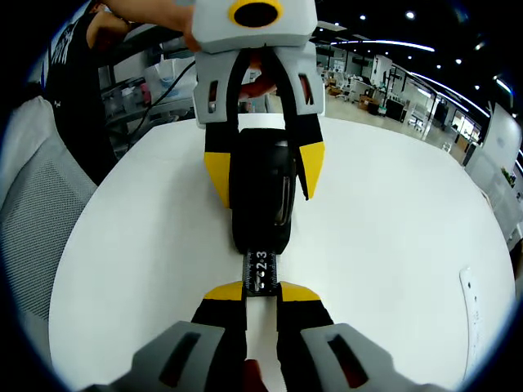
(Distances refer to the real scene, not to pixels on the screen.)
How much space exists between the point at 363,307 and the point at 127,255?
23.0 centimetres

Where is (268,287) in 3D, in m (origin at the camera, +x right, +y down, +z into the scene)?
(0.002, 0.060, 0.112)

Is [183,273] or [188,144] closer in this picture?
[183,273]

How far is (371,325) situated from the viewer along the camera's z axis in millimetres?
95

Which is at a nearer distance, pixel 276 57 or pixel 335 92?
pixel 276 57

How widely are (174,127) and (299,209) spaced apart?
0.37 metres

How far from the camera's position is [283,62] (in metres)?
0.10

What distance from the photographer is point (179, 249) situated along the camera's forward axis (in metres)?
0.14

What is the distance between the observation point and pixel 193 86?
72.1 cm

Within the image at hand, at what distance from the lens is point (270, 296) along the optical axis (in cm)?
11.2

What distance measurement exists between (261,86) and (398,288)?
0.747 ft

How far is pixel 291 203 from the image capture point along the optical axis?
0.12 metres

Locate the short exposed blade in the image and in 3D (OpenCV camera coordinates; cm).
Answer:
[261,272], at (-0.2, 5.1, 11.8)

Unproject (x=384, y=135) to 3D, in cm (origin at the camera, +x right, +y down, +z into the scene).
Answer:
(33.0, -18.5, 37.0)

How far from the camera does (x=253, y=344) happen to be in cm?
9.2

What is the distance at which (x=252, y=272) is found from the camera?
0.386 ft

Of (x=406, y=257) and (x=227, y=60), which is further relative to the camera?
(x=406, y=257)

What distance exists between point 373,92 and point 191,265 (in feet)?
16.81
